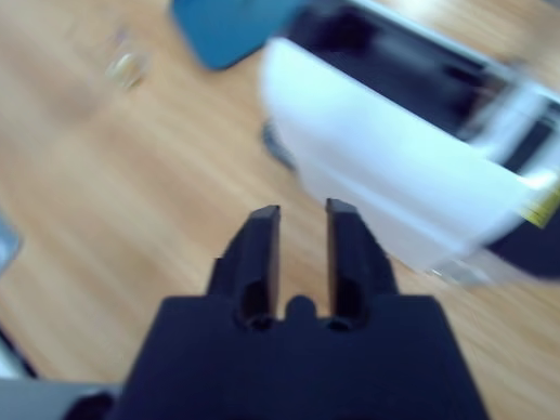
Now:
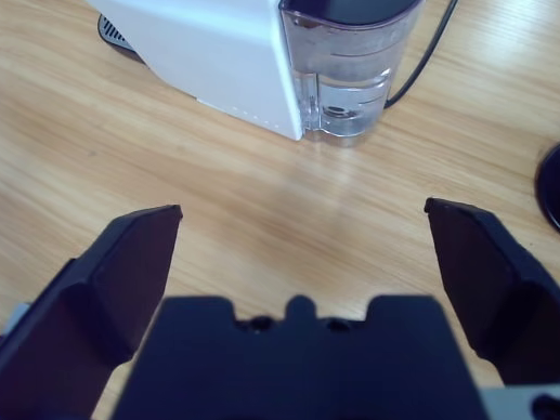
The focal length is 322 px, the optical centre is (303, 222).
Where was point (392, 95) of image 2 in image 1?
hidden
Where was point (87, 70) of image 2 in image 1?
[238, 162]
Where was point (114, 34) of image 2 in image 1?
[272, 142]
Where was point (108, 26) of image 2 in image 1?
[269, 134]
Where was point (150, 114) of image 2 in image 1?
[288, 214]
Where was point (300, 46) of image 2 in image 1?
[482, 260]
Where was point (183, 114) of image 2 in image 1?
[317, 221]
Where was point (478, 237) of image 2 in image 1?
on the gripper
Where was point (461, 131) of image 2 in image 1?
out of view
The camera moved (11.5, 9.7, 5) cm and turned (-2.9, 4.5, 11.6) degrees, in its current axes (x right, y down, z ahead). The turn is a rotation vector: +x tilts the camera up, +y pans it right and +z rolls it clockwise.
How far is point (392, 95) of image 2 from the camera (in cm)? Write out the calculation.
Same point in image 1: hidden, so can't triangulate
Estimated depth: about 33.7 cm
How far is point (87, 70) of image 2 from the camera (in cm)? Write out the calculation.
Same point in image 1: (238, 162)
Lens distortion: small
Corrected for the turn = (238, 162) rotated by (2.9, -4.5, -11.6) degrees = (198, 161)
Disparity in x = 198 - 87 = 111 px
Pixels from centre = 198 - 303 = -105 px
Depth = (focal length * move right - pixels from centre * move ahead) / disparity = (322 * 11.5 - (-105) * 5) / 111 = (3703 - (-525)) / 111 = 4228 / 111 = 38.1 cm
